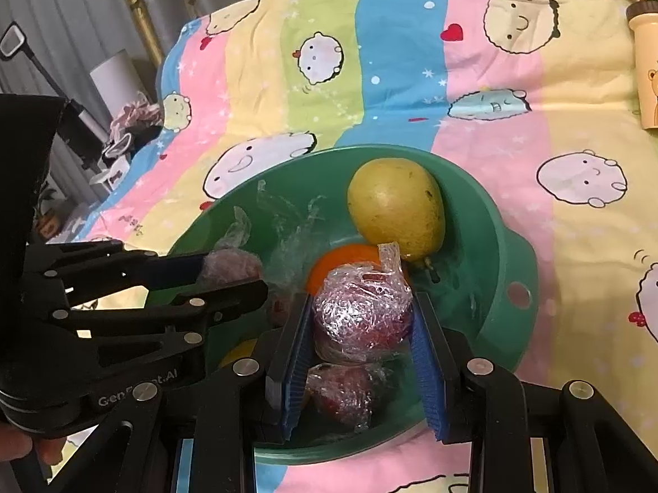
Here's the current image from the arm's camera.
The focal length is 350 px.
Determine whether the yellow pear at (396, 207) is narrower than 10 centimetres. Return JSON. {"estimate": true}
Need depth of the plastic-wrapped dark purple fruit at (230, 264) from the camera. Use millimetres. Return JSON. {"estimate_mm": 175}
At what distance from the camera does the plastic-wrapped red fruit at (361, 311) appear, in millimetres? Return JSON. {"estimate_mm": 103}
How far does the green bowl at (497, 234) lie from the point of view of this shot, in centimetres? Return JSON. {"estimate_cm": 14.3}
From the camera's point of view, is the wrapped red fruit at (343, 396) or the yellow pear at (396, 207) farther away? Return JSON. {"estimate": "yellow pear"}
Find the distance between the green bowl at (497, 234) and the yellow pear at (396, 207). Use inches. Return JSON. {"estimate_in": 2.3}
